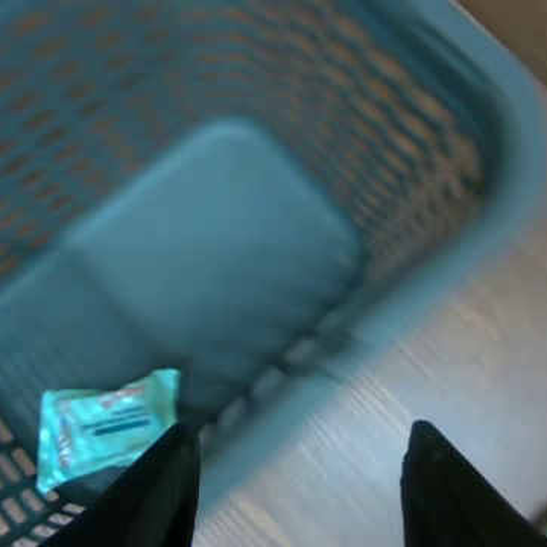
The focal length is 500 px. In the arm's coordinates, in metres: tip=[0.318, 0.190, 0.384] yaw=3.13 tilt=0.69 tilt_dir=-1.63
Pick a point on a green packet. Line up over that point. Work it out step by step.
Green packet: pixel (102, 426)
Where the gripper would land: (278, 417)
Offset right in the image ≈ -0.144 m
Offset up in the image ≈ -0.019 m
Image right, in the arm's axes = (cos(yaw), sin(yaw)) = (cos(3.13), sin(3.13)) = (-1.000, 0.012)
Image up, in the arm's axes = (-sin(yaw), cos(yaw)) = (-0.012, -1.000)
Move = offset right · image right + offset up · image up = -0.144 · (-1.000, 0.012) + (-0.019) · (-0.012, -1.000) = (0.144, 0.017) m
Goal = tip + move = (0.318, 0.190) + (0.144, 0.017) = (0.462, 0.207) m
Distance to move = √(0.144² + 0.017²) = 0.145 m
Lined up already (within 0.02 m)? 0.145 ≥ 0.02, so no
